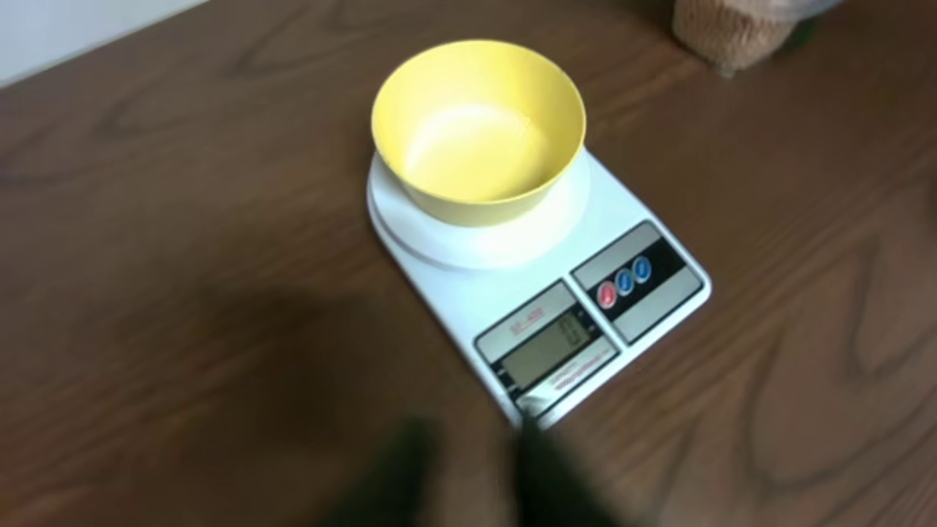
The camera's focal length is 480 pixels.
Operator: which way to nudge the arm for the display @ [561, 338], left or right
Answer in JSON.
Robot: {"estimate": "right"}
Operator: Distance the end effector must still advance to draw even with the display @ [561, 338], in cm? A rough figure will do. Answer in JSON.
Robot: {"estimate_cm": 15}
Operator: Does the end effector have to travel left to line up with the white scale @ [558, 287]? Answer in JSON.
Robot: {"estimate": false}
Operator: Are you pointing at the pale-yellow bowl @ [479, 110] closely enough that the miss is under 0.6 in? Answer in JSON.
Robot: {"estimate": false}
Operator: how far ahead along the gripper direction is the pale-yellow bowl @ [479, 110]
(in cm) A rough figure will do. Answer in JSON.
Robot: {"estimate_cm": 25}
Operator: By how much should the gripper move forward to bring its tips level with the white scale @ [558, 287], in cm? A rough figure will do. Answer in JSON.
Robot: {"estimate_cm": 18}
